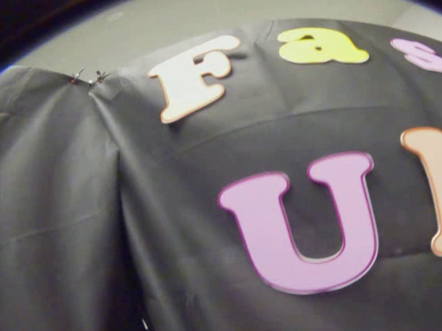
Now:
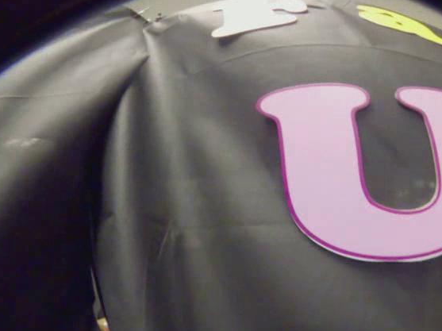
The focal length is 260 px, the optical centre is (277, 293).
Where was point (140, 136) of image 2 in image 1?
[148, 237]
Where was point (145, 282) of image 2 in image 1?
[183, 327]
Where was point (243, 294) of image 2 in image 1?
[241, 325]
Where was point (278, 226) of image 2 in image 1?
[251, 281]
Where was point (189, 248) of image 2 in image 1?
[204, 304]
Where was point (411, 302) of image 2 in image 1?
[343, 313]
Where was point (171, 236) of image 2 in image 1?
[189, 298]
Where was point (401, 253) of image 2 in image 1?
[328, 285]
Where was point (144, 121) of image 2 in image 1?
[148, 224]
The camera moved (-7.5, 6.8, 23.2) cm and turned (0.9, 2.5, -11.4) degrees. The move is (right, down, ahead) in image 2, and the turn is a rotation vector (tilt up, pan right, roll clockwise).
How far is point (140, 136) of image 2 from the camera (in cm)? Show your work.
In image 1: (148, 237)
Lens distortion: too large to triangulate
Estimated depth: about 26.2 cm
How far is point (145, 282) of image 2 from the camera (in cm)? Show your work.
In image 1: (183, 327)
Lens distortion: too large to triangulate
Estimated depth: about 31.5 cm
